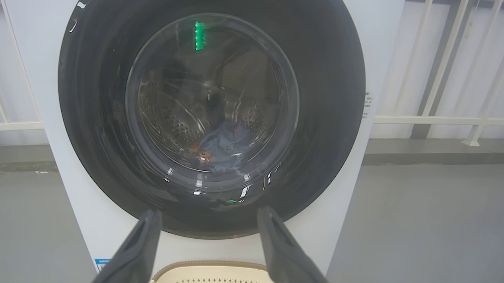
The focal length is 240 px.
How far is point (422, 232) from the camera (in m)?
0.800
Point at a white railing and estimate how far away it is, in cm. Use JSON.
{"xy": [23, 125], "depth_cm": 101.6}
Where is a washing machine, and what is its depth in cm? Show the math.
Pixel: (175, 80)
Edges: (47, 135), (368, 135)
Span in pixels = 368 - 47 = 321 px
True span ≈ 57.5 cm
Distance from the camera = focal length × true span / span in pixels = 240 × 57.5 / 321 = 43.0 cm
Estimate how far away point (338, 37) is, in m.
0.333
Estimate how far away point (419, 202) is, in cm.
96.3
